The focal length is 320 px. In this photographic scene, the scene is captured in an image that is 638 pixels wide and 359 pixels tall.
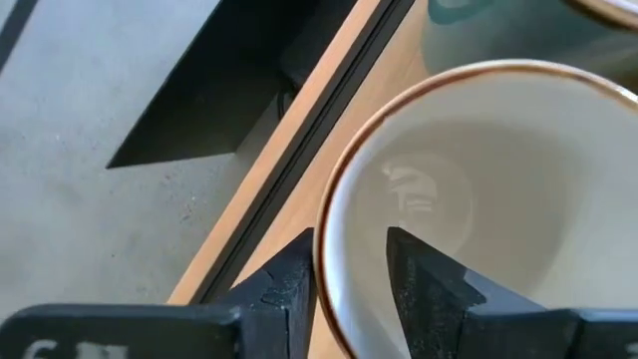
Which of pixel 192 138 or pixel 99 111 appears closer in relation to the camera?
pixel 192 138

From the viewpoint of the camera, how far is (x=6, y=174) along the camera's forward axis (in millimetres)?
1107

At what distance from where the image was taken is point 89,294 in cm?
109.1

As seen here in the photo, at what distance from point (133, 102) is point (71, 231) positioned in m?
0.49

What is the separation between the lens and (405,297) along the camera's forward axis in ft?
0.28

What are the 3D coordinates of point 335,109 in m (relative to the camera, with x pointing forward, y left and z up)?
(0.197, -0.008, 0.045)

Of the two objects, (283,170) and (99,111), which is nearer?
(283,170)

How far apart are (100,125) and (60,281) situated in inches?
21.89

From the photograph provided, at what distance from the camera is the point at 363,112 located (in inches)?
7.53

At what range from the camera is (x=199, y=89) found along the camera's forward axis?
0.45m

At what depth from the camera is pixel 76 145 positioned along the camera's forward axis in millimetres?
1093

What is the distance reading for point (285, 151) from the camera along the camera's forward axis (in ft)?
0.70

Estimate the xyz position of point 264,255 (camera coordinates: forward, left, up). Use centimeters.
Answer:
(19.6, 3.5, -4.5)

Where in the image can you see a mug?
(478, 210)

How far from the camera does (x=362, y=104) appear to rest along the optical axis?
19.1 cm

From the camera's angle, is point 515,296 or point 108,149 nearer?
point 515,296

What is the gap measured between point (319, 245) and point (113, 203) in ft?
3.97

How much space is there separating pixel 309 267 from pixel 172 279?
1.14 metres
